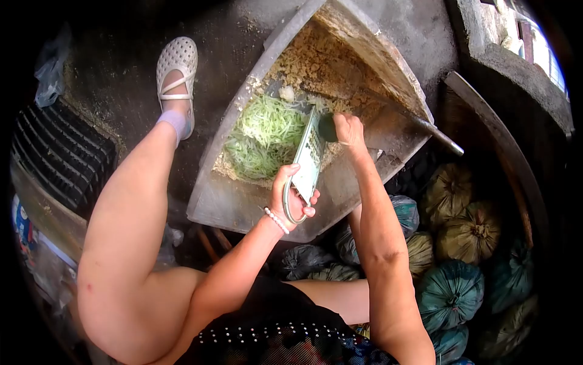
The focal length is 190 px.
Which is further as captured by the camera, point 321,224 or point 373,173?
point 321,224

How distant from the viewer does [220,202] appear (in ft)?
1.428

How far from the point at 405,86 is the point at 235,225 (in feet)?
1.538

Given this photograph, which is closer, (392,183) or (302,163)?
(302,163)

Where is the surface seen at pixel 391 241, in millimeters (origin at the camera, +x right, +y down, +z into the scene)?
(159, 106, 266)

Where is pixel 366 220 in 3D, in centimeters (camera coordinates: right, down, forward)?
(12.7, 7.6, 30.8)

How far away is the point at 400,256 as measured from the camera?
0.245 m

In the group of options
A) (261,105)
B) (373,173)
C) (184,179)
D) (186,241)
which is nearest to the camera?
(373,173)

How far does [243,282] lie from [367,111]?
1.635ft

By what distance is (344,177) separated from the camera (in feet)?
1.619

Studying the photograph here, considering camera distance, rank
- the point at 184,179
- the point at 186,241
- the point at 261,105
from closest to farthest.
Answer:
1. the point at 261,105
2. the point at 184,179
3. the point at 186,241

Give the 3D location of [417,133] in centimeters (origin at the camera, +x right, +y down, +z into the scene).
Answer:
(28.0, -10.0, 35.2)

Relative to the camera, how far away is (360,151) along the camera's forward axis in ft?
1.092

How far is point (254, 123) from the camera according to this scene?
0.390m

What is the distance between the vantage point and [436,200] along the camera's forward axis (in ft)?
2.269

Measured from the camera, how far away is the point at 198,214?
0.370 meters

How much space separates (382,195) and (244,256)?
25.3 centimetres

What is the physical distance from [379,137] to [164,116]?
0.484m

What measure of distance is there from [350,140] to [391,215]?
15.7cm

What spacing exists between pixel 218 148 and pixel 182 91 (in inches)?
6.40

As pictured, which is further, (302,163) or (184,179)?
(184,179)

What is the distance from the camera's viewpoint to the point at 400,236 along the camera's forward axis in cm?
26.8

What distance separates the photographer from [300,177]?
33.9 centimetres
